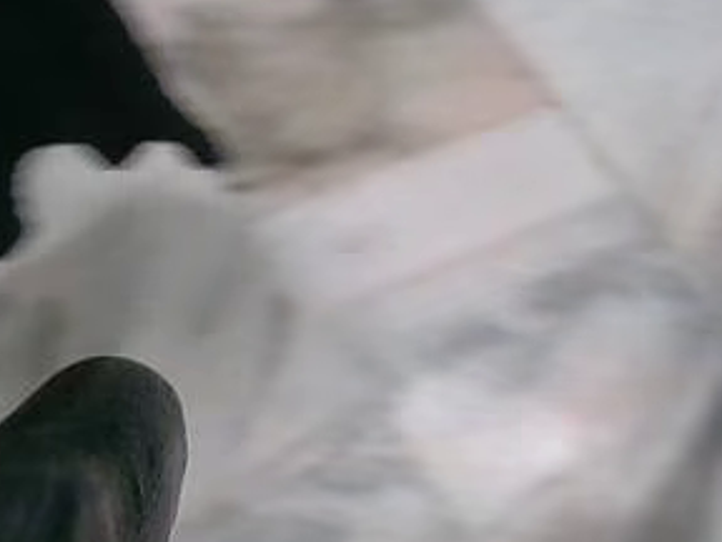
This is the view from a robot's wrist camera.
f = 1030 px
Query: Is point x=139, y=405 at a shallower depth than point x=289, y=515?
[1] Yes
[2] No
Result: [1]
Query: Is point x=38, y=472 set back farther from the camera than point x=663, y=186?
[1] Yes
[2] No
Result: [2]
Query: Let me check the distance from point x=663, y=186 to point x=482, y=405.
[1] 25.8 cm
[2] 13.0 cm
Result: [1]
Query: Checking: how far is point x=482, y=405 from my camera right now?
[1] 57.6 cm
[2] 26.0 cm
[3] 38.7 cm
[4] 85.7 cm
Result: [4]
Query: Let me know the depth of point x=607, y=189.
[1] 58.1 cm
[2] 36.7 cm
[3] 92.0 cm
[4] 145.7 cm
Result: [3]
